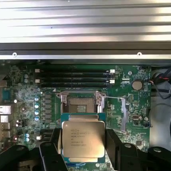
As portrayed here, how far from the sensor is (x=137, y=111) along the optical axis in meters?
0.331

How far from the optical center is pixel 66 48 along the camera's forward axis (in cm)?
16.9

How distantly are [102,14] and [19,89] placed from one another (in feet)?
0.789

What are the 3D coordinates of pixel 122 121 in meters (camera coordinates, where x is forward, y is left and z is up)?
(0.328, -0.075, -0.074)

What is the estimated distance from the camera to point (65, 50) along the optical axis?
169 millimetres

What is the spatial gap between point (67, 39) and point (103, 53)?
193 mm

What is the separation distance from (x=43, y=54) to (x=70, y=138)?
93mm

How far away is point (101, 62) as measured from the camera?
0.314 metres

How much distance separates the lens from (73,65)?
319mm

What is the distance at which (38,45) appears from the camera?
0.166 m

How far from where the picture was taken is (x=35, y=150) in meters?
0.104

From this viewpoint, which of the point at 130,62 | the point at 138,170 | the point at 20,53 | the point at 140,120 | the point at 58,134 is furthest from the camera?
the point at 140,120

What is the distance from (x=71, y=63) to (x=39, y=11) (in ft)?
0.467

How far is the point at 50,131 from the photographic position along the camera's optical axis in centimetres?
31.7

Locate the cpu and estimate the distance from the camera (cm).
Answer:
(83,139), 13.8 cm

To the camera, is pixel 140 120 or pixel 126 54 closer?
pixel 126 54

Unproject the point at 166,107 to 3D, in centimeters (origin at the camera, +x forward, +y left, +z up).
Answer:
(34.8, -17.2, -4.7)

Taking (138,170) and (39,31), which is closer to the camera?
(138,170)
